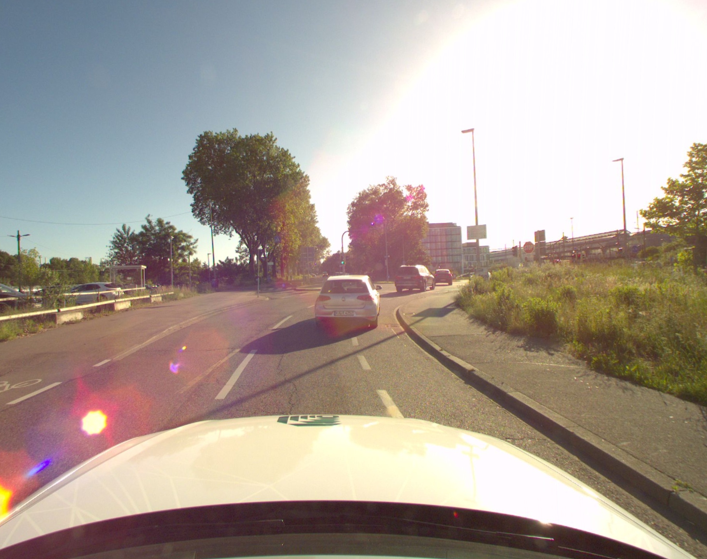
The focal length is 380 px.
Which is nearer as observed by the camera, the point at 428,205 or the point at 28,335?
the point at 28,335

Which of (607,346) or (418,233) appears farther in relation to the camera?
(418,233)

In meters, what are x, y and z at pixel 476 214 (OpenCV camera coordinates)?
(6.31, -3.41, 21.04)

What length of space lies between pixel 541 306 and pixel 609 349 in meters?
2.56

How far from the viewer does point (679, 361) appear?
560cm

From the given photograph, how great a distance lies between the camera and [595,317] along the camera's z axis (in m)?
7.26

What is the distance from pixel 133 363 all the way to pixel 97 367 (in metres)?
0.61

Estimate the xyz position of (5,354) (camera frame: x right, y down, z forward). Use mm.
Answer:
(-7488, 1593, 7171)

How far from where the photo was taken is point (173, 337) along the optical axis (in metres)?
9.30

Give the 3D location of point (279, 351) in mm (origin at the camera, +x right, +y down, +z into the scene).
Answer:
(-1498, 1400, 7317)

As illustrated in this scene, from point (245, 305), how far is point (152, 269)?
60.0 feet

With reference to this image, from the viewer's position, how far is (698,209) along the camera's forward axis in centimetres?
1870

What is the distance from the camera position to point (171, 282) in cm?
2739

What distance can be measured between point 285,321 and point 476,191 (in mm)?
13908

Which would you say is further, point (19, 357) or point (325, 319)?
point (325, 319)

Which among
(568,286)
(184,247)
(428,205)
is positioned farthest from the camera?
(428,205)

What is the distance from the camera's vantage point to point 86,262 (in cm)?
6653

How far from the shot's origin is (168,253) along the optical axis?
3097 cm

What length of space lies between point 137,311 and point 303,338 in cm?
1030

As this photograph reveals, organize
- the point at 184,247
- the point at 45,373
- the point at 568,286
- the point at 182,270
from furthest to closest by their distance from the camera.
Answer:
the point at 182,270 > the point at 184,247 > the point at 568,286 > the point at 45,373

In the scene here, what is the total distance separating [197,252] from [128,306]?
57.2 ft

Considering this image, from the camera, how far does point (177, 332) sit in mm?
10200

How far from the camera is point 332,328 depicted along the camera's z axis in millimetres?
10345
